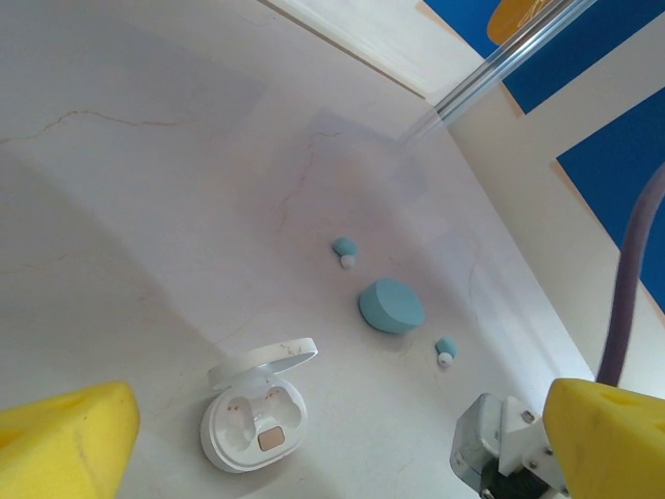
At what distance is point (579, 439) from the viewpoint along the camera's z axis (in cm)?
8.1

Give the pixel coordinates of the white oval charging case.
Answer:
(253, 424)

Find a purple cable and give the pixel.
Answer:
(634, 269)

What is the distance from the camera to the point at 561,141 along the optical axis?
0.764 meters

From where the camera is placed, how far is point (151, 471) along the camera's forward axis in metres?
0.177

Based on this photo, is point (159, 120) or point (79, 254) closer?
point (79, 254)

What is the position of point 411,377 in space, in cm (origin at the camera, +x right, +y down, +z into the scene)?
(6.5, 10.6, 33.4)

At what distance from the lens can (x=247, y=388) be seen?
8.36 inches

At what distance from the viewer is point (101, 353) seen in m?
0.189

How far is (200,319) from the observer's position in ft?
0.766

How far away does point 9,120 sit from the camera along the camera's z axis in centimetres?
21.9

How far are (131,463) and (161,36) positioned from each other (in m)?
0.333

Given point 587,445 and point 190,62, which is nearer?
point 587,445

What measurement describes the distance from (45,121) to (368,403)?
0.883 ft

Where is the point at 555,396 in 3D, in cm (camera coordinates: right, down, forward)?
(4.9, 3.3, 9.0)

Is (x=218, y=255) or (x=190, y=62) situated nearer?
(x=218, y=255)

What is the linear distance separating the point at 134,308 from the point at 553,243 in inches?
29.64

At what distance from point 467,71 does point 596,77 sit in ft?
0.781

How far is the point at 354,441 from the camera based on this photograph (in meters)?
0.262
